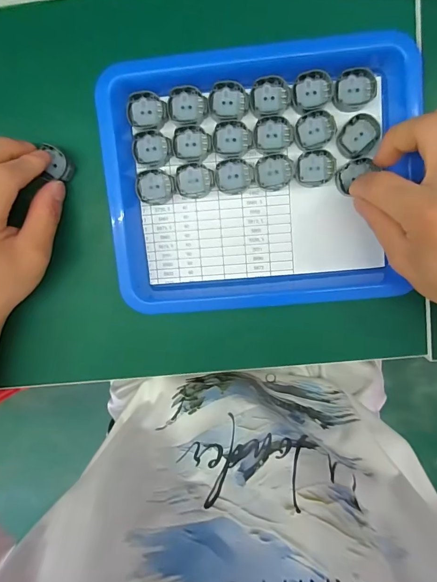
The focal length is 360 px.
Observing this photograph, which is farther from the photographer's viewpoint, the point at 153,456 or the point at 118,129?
the point at 153,456

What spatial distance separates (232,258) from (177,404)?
14.2 centimetres

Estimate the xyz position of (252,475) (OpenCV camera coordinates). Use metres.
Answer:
(0.024, 0.127, 0.256)

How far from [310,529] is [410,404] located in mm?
1002

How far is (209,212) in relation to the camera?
0.27m

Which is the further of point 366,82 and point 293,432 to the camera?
point 293,432

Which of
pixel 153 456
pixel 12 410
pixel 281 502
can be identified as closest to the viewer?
pixel 281 502

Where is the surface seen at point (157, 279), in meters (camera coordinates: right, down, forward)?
(-0.047, -0.010, 0.284)

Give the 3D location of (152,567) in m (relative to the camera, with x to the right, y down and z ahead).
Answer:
(-0.036, 0.153, 0.211)

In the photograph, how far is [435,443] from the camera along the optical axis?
1078 mm

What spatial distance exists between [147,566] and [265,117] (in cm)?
28.9

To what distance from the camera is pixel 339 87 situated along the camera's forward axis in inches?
9.50

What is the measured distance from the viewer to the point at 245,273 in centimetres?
27.8

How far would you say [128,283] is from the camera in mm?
264

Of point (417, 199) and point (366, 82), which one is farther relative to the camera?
point (366, 82)

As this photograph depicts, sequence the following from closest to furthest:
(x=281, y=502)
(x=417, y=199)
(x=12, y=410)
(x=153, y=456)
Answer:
(x=417, y=199) < (x=281, y=502) < (x=153, y=456) < (x=12, y=410)

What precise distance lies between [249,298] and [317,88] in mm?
158

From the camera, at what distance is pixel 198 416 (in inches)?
12.12

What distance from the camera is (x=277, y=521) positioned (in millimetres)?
224

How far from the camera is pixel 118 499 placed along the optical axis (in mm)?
255

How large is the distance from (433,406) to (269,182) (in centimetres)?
106.4

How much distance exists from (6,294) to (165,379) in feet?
0.52

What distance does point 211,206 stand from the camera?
27.0 cm
